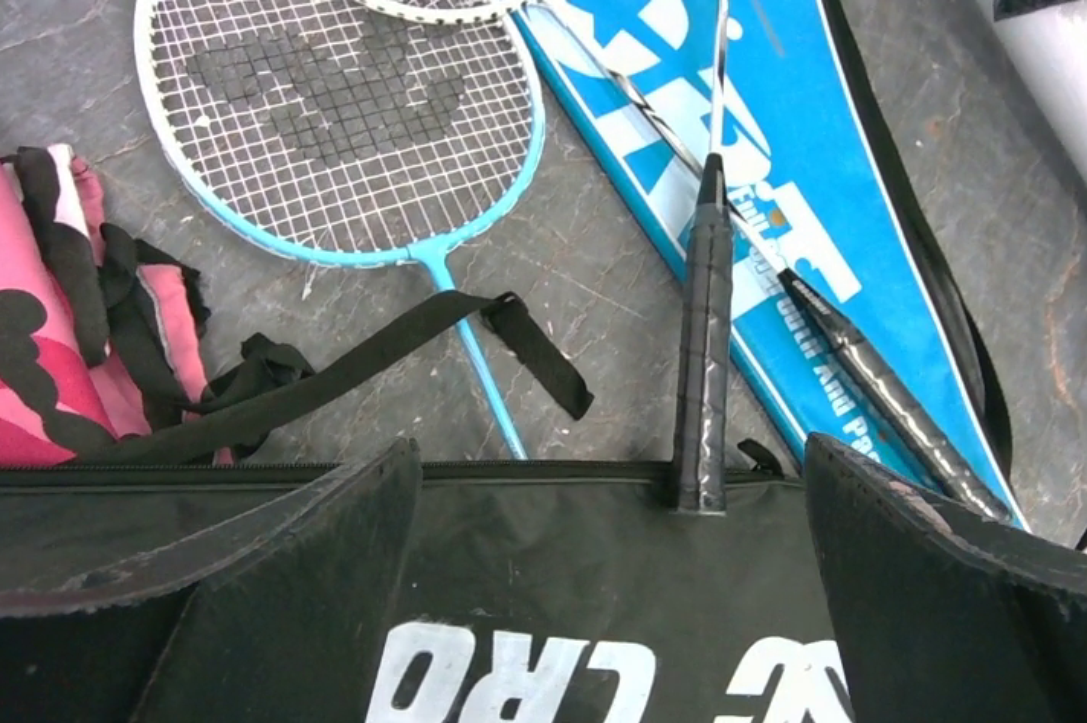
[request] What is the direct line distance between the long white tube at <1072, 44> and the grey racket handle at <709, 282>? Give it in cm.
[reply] About 33.0 cm.
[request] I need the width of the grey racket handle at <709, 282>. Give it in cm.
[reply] About 2.5 cm, judging by the image.
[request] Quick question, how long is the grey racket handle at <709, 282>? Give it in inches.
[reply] It comes to about 6.4 in.
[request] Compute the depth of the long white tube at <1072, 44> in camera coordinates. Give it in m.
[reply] Close to 0.444 m.
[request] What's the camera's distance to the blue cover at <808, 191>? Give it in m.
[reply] That's 0.424 m.
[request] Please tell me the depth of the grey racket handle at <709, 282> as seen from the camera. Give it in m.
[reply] Around 0.345 m.
